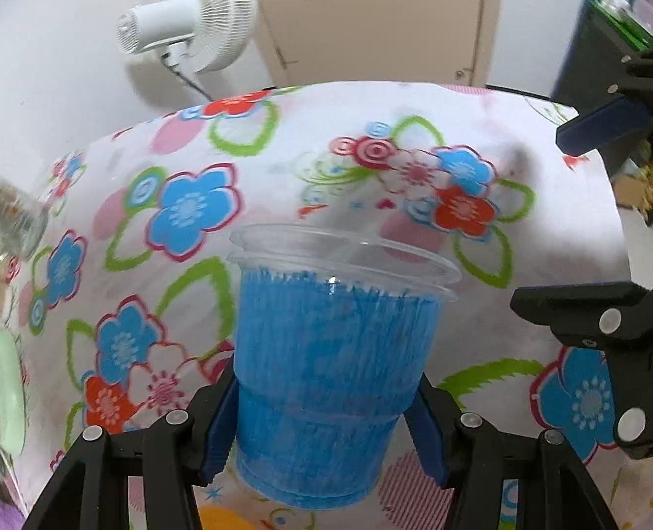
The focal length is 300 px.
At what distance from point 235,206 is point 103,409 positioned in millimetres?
187

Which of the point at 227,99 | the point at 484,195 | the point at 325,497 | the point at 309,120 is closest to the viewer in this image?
the point at 325,497

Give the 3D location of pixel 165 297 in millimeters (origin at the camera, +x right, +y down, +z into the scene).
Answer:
(-108, 21, 182)

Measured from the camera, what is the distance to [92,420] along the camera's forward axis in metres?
0.162

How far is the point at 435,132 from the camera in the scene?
18.6 centimetres

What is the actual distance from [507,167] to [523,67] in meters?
1.322

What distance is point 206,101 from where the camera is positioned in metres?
0.557

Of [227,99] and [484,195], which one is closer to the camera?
[484,195]

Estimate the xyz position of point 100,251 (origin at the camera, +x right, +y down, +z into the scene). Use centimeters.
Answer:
(-20.1, -1.5, 21.3)

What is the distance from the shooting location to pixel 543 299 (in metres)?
0.080

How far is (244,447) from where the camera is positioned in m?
0.080

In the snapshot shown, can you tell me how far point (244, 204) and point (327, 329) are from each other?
146 millimetres

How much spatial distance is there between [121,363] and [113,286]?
0.063 meters

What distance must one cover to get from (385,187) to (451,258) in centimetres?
5.8

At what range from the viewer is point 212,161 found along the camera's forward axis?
0.215 metres

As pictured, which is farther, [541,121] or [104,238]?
[104,238]

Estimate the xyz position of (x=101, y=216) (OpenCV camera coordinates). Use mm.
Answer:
(-216, -50, 229)

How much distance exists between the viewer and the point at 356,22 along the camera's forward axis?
838 millimetres

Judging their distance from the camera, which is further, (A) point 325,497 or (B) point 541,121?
(B) point 541,121

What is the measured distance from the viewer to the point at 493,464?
0.052m

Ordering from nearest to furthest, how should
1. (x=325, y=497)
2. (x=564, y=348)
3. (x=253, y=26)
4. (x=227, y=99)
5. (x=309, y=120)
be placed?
1. (x=325, y=497)
2. (x=564, y=348)
3. (x=309, y=120)
4. (x=227, y=99)
5. (x=253, y=26)

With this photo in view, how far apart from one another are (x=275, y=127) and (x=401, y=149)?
0.098 metres

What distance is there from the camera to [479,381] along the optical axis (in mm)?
132
